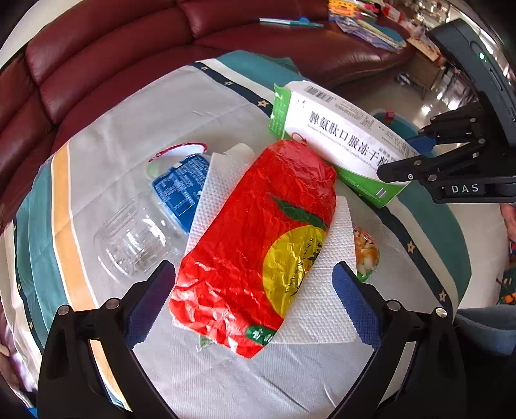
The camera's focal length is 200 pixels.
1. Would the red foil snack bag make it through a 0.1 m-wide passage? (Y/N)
Y.
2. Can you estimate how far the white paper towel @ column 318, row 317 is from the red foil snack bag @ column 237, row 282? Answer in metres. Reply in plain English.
Best guess: 0.06 m.
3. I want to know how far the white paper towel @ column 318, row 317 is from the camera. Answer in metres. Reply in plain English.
Looks like 0.12 m.
